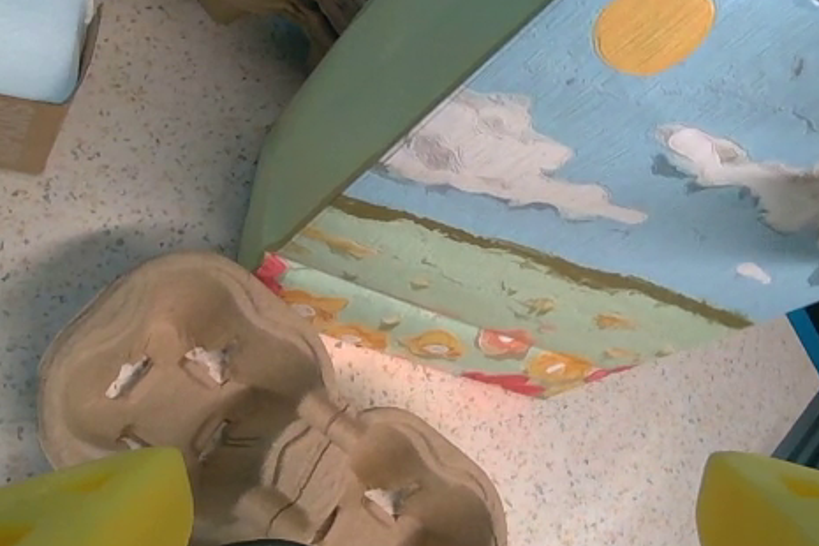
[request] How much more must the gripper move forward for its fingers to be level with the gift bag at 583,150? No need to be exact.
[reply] around 14 cm
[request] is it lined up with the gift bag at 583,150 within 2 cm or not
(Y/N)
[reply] N
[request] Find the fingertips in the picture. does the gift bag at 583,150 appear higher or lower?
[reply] higher
